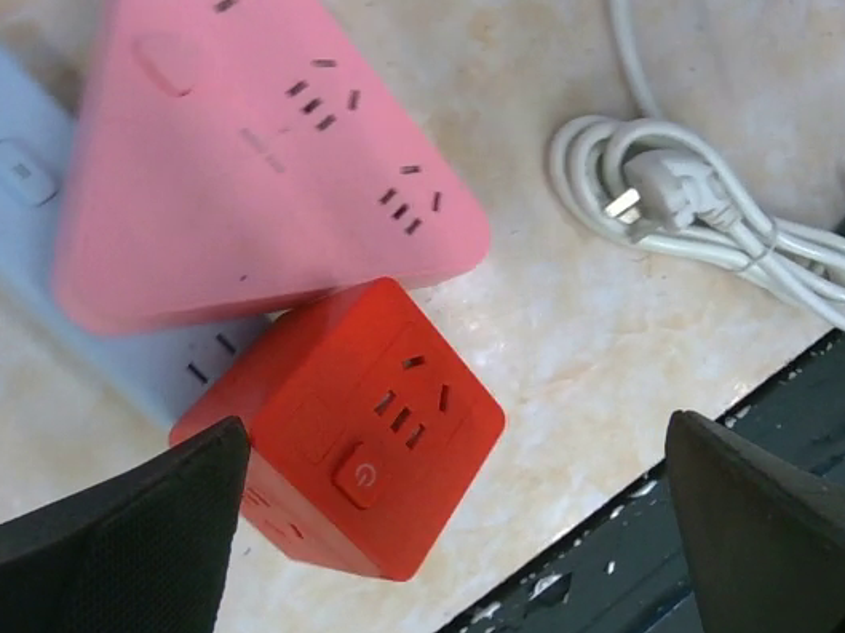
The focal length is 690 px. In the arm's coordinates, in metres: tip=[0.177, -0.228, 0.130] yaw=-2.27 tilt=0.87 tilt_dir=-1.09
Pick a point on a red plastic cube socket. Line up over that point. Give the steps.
Red plastic cube socket: pixel (372, 418)
Where the gripper would land: (408, 403)
Gap right in the image ≈ -0.011 m
Gap up in the image ≈ -0.003 m
Image right, in the arm's axes = (cos(yaw), sin(yaw)) = (cos(-2.27), sin(-2.27)) = (-0.644, -0.765)
Image up, in the arm's axes = (-sin(yaw), cos(yaw)) = (0.765, -0.644)
Move = gap right · image right + gap up · image up = -0.011 · (-0.644, -0.765) + (-0.003) · (0.765, -0.644) = (0.005, 0.010) m
Goal = tip + move = (0.177, -0.228) + (0.005, 0.010) = (0.182, -0.218) m
Distance to move = √(0.005² + 0.010²) = 0.011 m
Lined up before moving (within 0.02 m)? 0.011 < 0.02, so yes
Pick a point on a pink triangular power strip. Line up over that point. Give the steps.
Pink triangular power strip: pixel (269, 191)
Where the gripper would land: (408, 403)
Gap right in the image ≈ -0.029 m
Gap up in the image ≈ 0.056 m
Image right, in the arm's axes = (cos(yaw), sin(yaw)) = (cos(-2.27), sin(-2.27)) = (-0.644, -0.765)
Image up, in the arm's axes = (-sin(yaw), cos(yaw)) = (0.765, -0.644)
Move = gap right · image right + gap up · image up = -0.029 · (-0.644, -0.765) + 0.056 · (0.765, -0.644) = (0.062, -0.014) m
Goal = tip + move = (0.177, -0.228) + (0.062, -0.014) = (0.239, -0.242) m
Distance to move = √(0.062² + (-0.014)²) = 0.064 m
Lined up before moving (within 0.02 m)? 0.064 ≥ 0.02, so no
